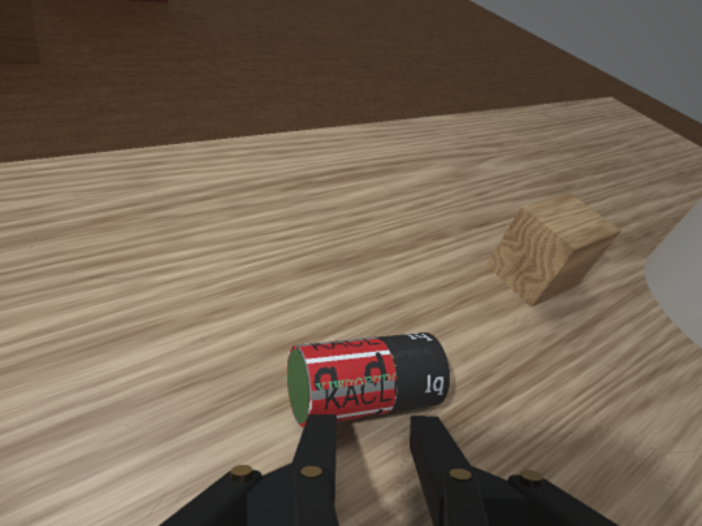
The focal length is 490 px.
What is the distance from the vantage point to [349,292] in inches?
8.41

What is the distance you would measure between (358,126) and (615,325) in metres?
0.20

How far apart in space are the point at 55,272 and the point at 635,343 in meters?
0.26

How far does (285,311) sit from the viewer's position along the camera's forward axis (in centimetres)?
19.6

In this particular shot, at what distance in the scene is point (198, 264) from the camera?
7.95 inches

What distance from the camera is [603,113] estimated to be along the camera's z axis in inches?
19.46

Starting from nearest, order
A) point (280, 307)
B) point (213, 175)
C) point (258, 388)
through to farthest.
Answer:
1. point (258, 388)
2. point (280, 307)
3. point (213, 175)

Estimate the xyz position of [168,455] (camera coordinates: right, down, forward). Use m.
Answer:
(-0.054, 0.057, 0.143)

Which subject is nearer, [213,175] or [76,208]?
[76,208]

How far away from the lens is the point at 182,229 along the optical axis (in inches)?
8.46

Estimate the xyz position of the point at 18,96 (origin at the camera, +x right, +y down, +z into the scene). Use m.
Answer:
(-1.307, -0.654, 1.856)

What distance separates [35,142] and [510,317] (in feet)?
6.35

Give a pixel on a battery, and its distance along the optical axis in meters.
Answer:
(367, 375), 0.154 meters

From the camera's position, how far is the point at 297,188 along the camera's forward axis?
261mm

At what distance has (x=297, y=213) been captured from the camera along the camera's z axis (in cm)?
24.5

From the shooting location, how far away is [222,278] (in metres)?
0.20

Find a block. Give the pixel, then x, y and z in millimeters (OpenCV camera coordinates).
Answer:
(550, 247), at (90, -7, 224)

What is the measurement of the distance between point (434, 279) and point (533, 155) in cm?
19.3

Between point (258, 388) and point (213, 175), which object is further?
point (213, 175)
